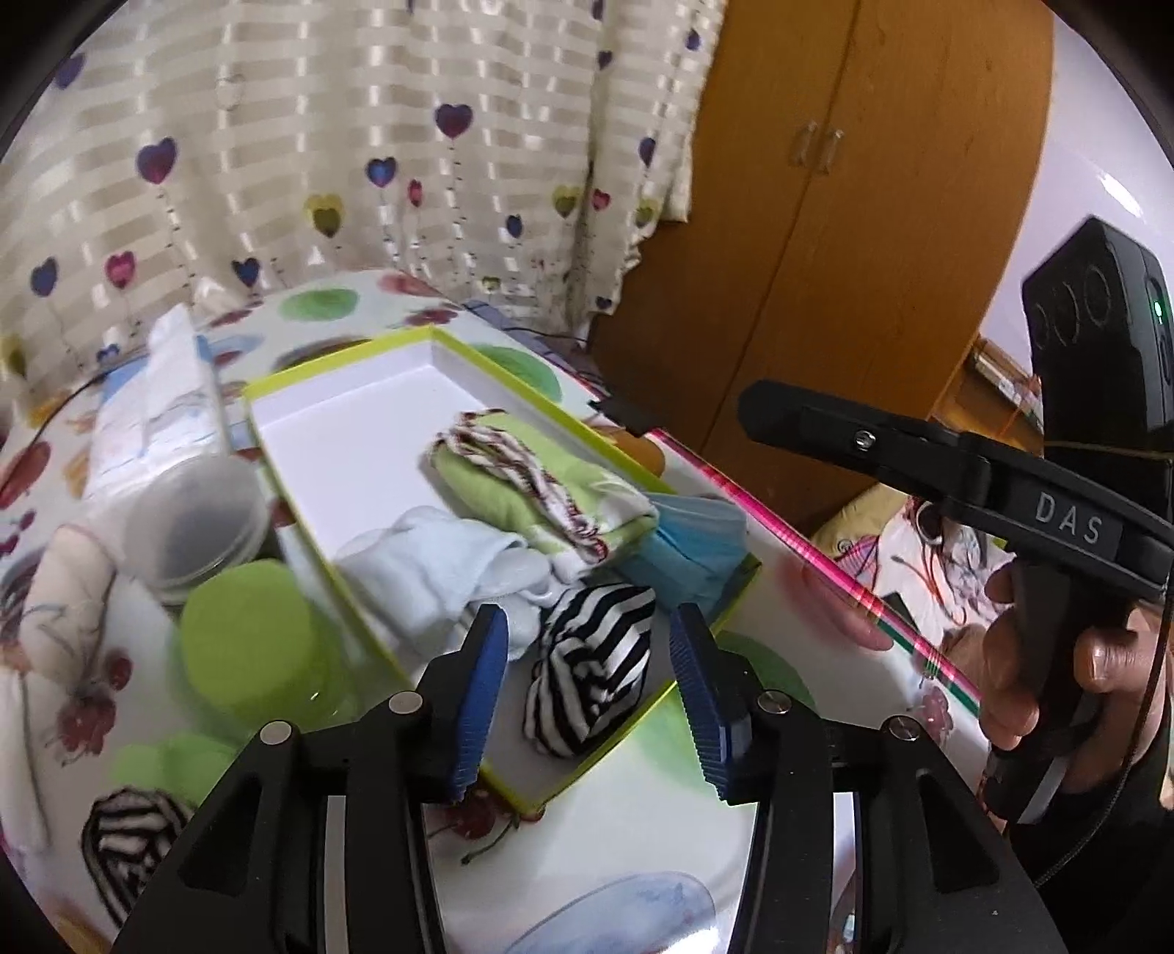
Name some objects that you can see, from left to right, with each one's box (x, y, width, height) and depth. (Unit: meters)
1. green plastic lid: [180, 560, 167, 172], 0.099 m
2. green folded cloth: [431, 411, 226, 172], 0.190 m
3. black white striped sock: [523, 584, 132, 173], 0.154 m
4. blue face mask: [616, 493, 132, 127], 0.197 m

